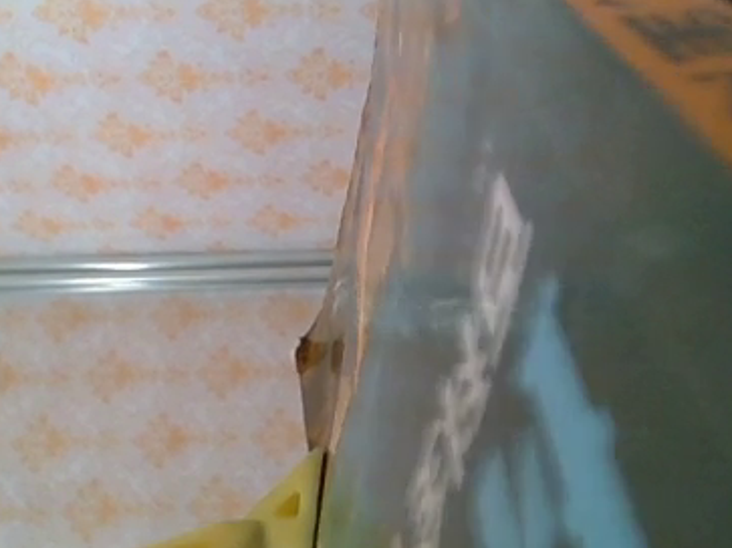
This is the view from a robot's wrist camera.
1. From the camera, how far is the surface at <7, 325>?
Roughly 881 mm
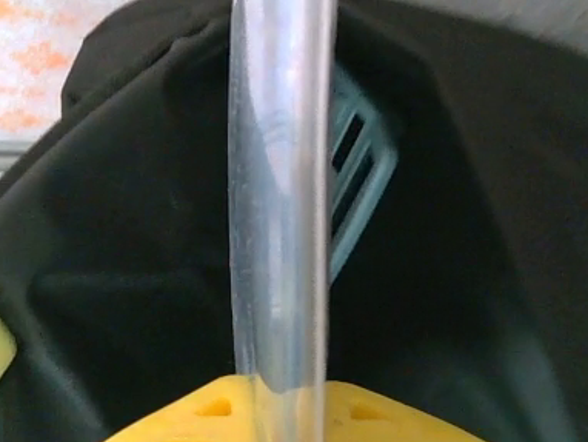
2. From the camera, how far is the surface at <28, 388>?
Roughly 142 mm
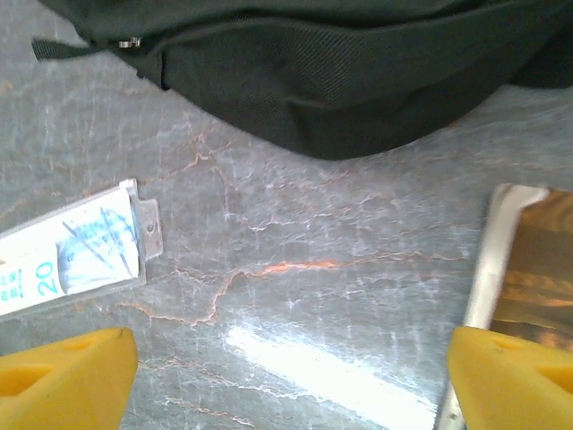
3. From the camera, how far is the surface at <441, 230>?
Roughly 203 mm
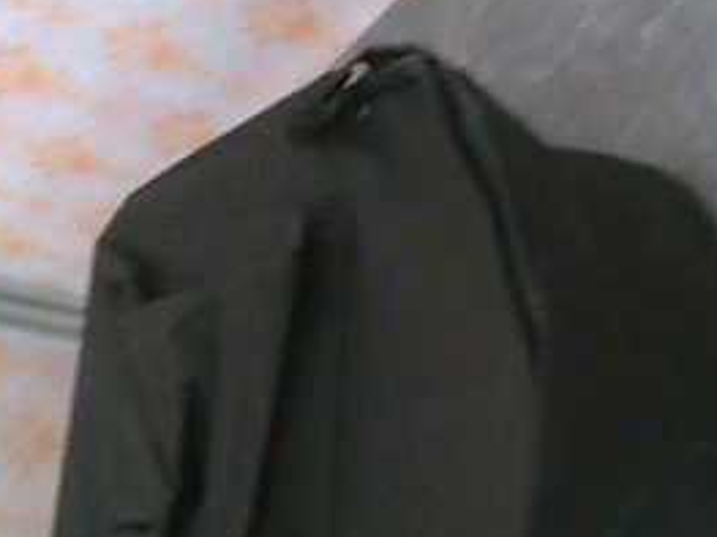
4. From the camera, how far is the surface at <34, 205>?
Roughly 863 mm
